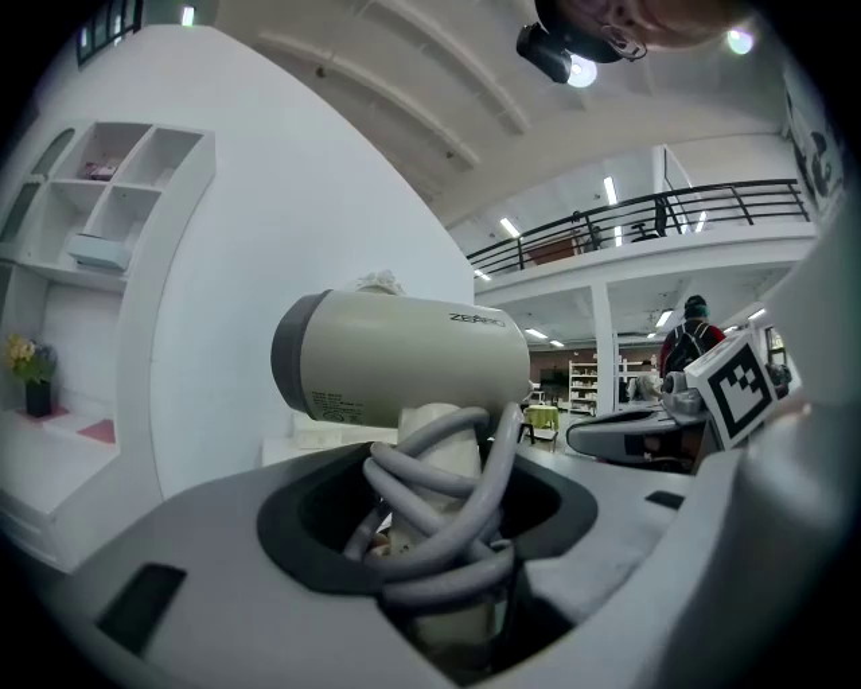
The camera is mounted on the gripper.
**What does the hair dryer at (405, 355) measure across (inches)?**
2.4

